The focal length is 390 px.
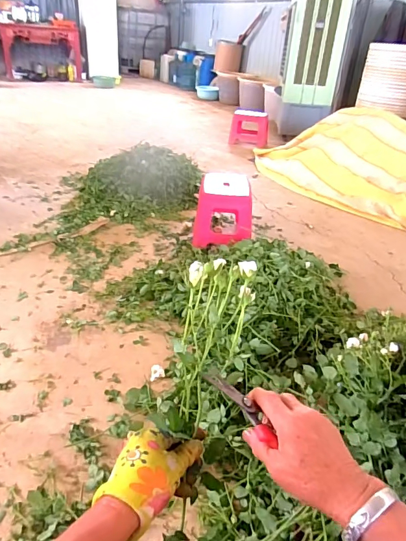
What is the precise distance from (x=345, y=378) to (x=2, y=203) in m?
1.884

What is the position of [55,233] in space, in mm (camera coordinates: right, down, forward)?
(-654, -163, 1729)

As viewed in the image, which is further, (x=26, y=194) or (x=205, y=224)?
(x=26, y=194)

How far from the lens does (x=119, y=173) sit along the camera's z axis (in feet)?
7.087

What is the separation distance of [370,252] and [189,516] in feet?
4.615

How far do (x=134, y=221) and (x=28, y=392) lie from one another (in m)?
1.066

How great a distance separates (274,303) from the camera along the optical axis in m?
1.198

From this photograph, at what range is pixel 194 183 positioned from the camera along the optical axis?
2.168 m

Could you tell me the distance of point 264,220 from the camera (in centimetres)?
200.6

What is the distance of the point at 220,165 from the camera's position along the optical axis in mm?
2794

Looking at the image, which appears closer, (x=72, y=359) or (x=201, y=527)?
(x=201, y=527)

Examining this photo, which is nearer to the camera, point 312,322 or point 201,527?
point 201,527

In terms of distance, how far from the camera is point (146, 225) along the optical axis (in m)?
1.899

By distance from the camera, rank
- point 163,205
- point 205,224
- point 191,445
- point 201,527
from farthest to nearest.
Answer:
point 163,205
point 205,224
point 201,527
point 191,445

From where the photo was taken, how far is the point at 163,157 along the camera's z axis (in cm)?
213.1

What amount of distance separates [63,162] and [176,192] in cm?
104.7

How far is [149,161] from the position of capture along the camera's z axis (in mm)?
2094

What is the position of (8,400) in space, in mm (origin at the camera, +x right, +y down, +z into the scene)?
(-488, 326, 976)

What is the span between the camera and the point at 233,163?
283.8 cm

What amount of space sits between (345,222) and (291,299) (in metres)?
1.040

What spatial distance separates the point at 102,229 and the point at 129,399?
1034mm

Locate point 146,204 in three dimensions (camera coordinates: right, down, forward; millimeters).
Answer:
(-293, -348, 2039)

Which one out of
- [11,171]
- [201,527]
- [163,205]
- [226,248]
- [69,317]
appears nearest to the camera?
[201,527]
